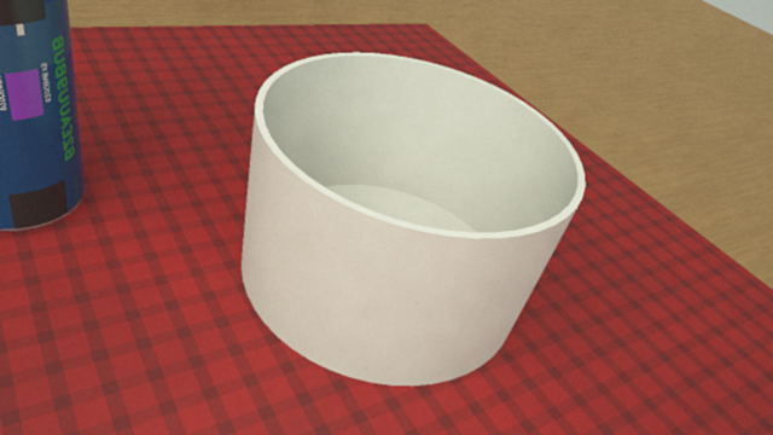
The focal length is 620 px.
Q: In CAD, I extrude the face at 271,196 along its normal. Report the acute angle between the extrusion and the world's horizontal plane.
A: 1°.
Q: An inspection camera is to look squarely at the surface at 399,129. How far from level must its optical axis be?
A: 1°.
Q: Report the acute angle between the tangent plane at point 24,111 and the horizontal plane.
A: 90°.
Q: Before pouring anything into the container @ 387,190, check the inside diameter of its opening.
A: 4.9 inches.
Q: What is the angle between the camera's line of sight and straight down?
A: 53°.
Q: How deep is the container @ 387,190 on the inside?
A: 2.9 inches.
